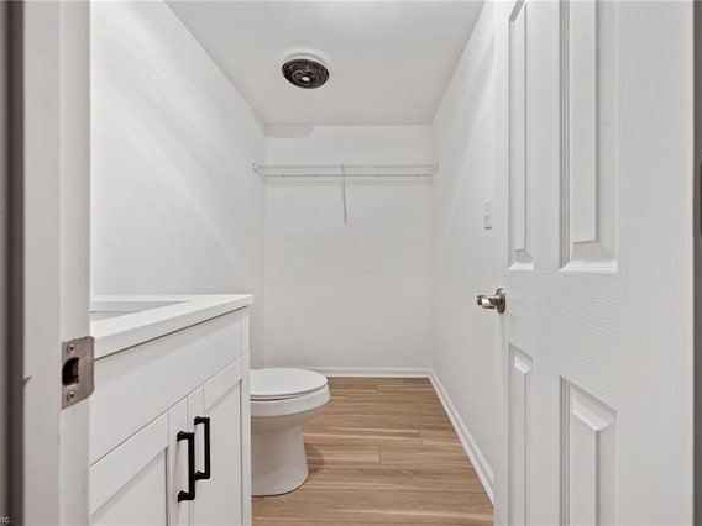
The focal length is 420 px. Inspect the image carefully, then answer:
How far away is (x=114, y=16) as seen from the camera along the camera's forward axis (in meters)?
1.49

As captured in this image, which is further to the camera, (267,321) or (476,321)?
(267,321)

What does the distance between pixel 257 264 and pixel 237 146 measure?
89cm

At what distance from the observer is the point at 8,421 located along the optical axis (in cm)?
33

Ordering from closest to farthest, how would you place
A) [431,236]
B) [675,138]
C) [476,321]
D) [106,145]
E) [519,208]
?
[675,138] → [519,208] → [106,145] → [476,321] → [431,236]

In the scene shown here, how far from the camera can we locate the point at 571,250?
66cm

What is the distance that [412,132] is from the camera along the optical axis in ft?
11.1

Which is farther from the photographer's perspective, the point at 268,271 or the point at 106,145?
the point at 268,271

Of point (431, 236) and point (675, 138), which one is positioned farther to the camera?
point (431, 236)

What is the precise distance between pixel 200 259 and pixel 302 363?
151cm

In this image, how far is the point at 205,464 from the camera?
0.90 m

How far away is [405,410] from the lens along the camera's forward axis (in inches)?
105

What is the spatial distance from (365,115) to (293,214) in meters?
0.95

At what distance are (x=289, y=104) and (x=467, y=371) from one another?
84.5 inches

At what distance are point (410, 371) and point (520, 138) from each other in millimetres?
2752

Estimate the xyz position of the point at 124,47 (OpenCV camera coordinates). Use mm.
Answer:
(-822, -783, 1555)

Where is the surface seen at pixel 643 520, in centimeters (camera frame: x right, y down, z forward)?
(34, 30, 47)

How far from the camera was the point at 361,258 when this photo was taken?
11.2ft

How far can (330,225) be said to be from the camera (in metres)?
3.41

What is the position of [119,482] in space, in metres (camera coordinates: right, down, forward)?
(-0.35, 0.33, 0.64)

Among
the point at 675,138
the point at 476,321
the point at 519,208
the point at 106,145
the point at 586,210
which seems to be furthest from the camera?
the point at 476,321

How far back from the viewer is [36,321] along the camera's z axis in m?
0.34

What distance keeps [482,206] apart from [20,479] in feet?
6.04
